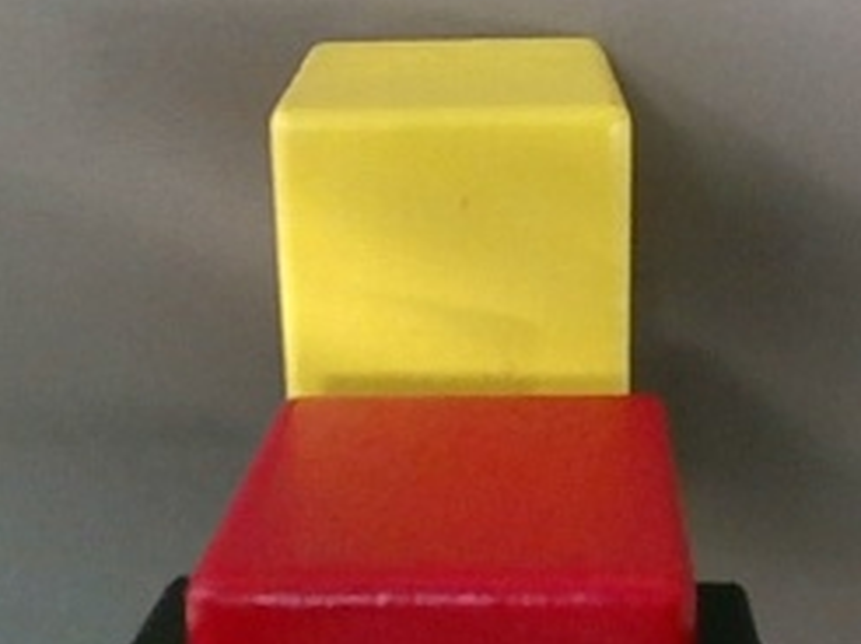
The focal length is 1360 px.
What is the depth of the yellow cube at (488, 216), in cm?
17.9
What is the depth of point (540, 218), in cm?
17.9
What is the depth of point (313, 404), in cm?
17.9
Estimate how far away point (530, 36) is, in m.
0.228
